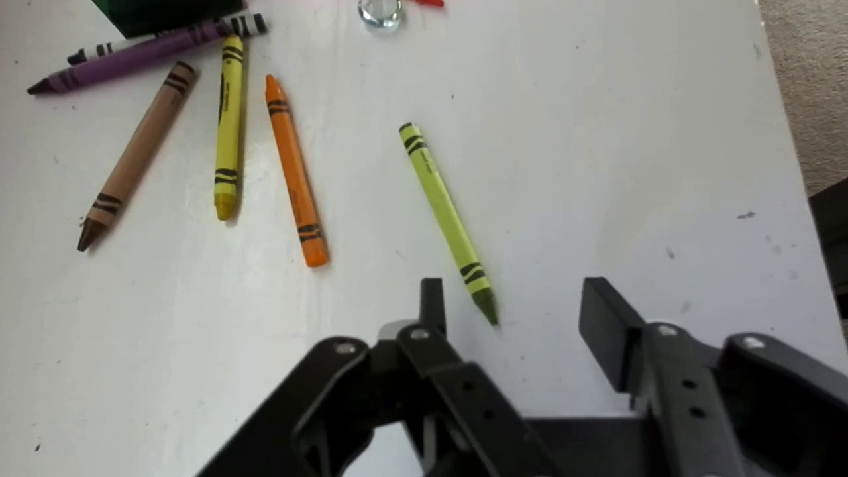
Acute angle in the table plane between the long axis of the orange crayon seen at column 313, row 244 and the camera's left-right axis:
73°
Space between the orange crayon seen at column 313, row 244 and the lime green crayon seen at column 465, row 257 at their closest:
1.7 in
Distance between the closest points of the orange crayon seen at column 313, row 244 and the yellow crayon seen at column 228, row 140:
0.4 in
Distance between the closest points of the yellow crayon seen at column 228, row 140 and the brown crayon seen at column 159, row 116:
0.5 in
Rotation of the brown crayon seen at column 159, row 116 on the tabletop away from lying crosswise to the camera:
70°
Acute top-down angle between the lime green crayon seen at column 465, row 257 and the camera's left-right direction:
68°
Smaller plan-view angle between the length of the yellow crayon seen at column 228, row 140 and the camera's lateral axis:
86°
